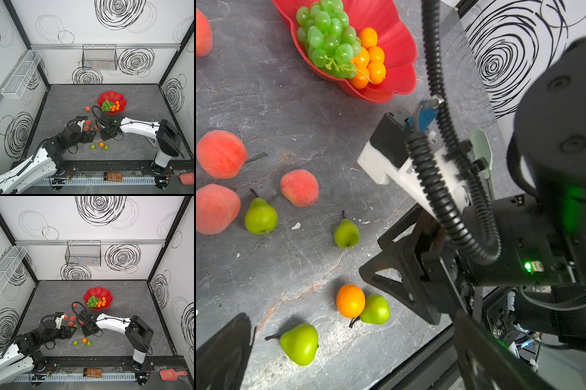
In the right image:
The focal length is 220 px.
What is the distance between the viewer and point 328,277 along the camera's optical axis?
0.810 feet

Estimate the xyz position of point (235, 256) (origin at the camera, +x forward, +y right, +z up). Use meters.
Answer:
(0.190, -0.152, -0.057)

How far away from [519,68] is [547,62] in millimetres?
63

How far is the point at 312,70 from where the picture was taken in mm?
309

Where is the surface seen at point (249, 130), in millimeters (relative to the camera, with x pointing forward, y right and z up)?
(229, -164, 70)

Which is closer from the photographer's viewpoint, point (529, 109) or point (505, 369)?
point (505, 369)

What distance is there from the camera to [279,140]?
0.819 ft

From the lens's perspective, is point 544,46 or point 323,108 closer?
point 323,108

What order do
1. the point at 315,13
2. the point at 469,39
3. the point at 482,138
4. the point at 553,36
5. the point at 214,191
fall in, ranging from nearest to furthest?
the point at 214,191
the point at 315,13
the point at 482,138
the point at 553,36
the point at 469,39

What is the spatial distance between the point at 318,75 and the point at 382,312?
316 millimetres

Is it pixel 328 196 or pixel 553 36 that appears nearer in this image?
pixel 328 196

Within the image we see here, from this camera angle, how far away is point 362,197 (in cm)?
30.9

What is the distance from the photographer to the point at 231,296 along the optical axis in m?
0.18

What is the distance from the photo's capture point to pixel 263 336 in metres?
0.19

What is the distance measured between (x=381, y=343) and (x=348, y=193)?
18.2 centimetres

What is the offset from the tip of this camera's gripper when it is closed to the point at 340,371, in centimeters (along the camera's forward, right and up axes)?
(13.8, -3.9, -12.8)

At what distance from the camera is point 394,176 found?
15.8 cm

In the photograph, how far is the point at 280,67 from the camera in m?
0.28

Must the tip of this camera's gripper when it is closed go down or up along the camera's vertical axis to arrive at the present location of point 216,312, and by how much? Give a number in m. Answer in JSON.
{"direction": "down", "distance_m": 0.047}

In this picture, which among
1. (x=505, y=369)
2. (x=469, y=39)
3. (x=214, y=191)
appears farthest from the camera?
(x=469, y=39)

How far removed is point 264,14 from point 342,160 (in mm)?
218

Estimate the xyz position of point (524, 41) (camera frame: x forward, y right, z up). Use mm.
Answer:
(679, 357, 395)

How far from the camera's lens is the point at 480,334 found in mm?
82

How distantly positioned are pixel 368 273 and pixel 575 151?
0.556 ft

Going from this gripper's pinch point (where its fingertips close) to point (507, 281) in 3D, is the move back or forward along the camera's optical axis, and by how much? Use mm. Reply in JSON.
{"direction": "forward", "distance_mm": 65}

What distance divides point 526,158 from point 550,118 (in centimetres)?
1.5

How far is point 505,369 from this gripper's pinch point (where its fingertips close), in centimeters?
5.5
